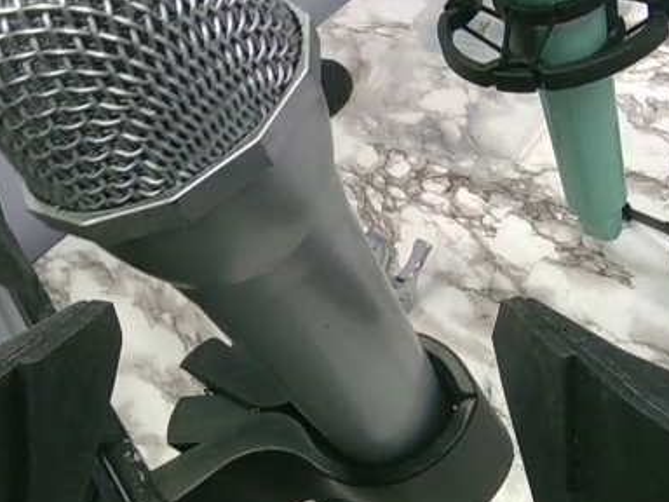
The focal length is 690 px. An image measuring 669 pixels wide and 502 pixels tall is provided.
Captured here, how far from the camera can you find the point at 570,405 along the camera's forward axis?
10.4cm

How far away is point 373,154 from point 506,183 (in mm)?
151

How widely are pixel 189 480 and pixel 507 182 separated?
49.7cm

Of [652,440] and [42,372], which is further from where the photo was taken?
[42,372]

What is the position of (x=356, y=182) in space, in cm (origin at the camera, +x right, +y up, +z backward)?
(2.2, 7.1, -70.2)

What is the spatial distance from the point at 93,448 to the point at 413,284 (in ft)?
1.543

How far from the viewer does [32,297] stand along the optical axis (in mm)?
341

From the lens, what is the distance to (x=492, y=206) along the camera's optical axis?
0.618 metres

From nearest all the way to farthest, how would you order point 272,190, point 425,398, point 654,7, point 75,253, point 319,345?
point 272,190 → point 319,345 → point 425,398 → point 654,7 → point 75,253

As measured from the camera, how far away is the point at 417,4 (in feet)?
2.775

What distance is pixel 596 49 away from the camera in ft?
0.877

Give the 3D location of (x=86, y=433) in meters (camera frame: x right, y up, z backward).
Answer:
(-0.046, -0.034, -0.128)

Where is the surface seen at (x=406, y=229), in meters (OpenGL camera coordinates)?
(0.067, 0.021, -0.640)

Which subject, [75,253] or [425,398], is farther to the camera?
[75,253]

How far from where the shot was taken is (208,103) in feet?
0.315

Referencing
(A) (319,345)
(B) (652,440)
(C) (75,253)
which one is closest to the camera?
(B) (652,440)

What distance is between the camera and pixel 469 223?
61.5 centimetres

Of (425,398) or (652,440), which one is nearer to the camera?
(652,440)

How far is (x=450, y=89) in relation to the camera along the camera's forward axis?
28.73 inches

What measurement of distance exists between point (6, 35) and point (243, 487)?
0.151 m

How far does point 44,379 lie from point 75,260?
0.734 m

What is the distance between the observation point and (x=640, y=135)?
0.603 meters

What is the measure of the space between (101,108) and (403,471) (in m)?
0.123
